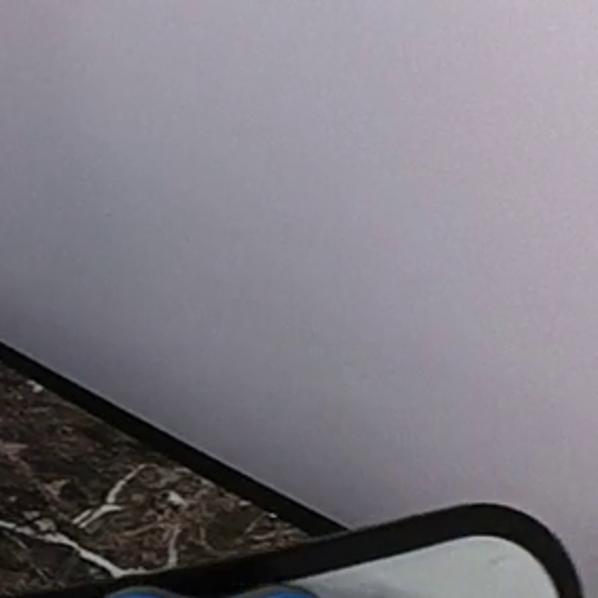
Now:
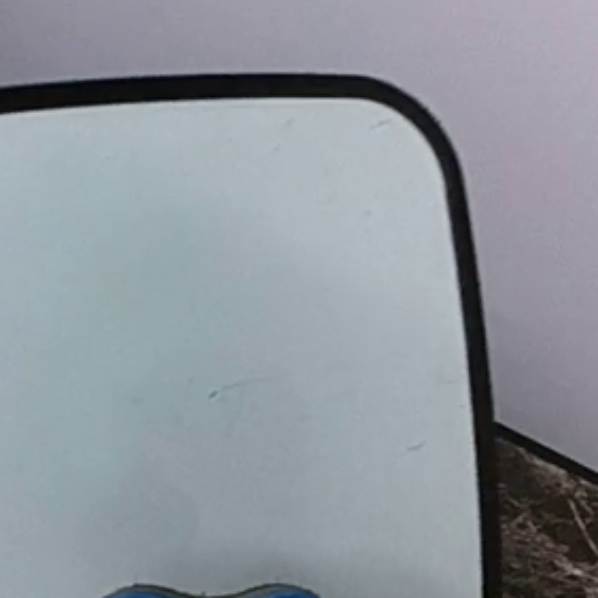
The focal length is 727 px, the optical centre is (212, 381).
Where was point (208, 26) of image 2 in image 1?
[318, 229]
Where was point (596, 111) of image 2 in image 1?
out of view
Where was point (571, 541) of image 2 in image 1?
out of view
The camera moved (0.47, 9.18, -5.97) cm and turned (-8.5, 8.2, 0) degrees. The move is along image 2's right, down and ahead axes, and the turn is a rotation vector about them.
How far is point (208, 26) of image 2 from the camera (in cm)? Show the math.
Match in image 1: (318, 229)
Lens distortion: too large to triangulate
Depth by eye: about 43.7 cm
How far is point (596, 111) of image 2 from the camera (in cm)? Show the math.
Match in image 1: out of view, so can't triangulate
Depth by eye: about 34.1 cm
